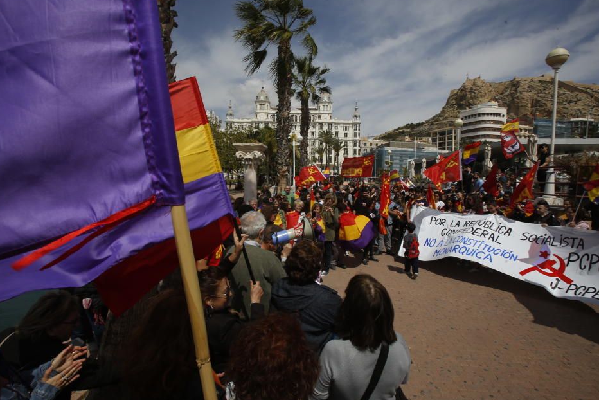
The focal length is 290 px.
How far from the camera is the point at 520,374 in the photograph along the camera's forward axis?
351cm

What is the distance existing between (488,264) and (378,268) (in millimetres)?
2365

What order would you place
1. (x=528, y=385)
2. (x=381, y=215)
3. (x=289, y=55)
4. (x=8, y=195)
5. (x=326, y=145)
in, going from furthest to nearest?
1. (x=326, y=145)
2. (x=289, y=55)
3. (x=381, y=215)
4. (x=528, y=385)
5. (x=8, y=195)

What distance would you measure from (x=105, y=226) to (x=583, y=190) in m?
9.49

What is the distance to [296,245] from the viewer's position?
2539 mm

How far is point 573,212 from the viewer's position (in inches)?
242

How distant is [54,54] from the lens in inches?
40.4

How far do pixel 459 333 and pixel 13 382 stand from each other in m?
4.94

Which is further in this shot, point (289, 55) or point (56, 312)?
point (289, 55)

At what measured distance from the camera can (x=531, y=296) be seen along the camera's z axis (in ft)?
18.2

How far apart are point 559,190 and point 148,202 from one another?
15060mm

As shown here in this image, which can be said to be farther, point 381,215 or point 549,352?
point 381,215

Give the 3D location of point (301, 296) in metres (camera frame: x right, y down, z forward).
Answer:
(0.01, 0.75, 2.28)

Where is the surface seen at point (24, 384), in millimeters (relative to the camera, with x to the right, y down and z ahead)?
(-1633, 1096, 1728)

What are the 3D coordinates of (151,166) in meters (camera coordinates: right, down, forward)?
(-0.63, -0.14, 1.23)

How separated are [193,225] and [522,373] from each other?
13.6 feet

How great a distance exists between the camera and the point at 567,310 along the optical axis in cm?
498

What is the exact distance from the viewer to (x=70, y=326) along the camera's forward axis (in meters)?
2.06

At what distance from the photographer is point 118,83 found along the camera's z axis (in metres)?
1.15

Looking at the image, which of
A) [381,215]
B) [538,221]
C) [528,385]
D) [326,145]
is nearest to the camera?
[528,385]

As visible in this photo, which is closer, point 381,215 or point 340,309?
point 340,309

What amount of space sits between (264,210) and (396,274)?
11.8ft

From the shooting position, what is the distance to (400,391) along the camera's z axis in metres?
1.97
